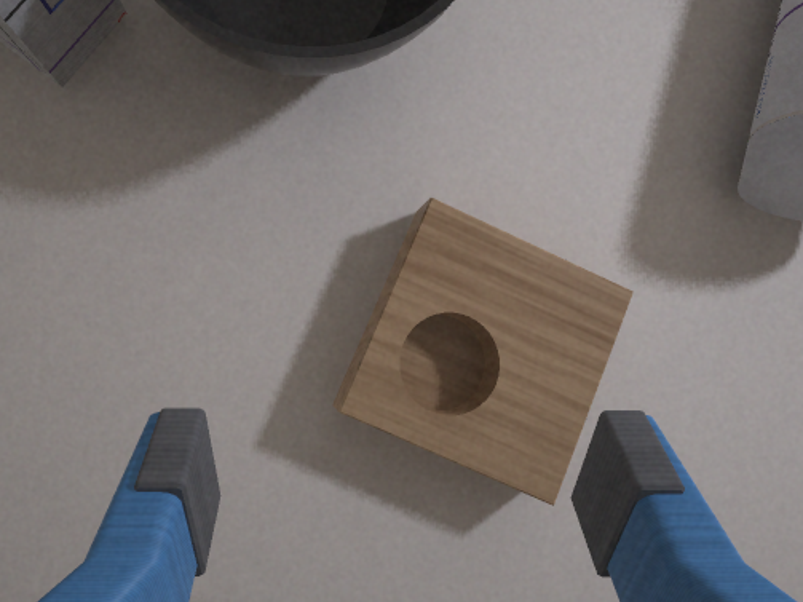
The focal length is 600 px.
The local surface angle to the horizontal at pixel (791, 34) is 89 degrees.
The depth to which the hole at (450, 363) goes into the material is 1.3 cm.
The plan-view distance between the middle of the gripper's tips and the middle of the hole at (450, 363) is 2.9 cm.
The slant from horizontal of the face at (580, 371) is 0 degrees.
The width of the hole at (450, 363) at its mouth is 2.9 cm.
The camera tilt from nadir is 12 degrees.
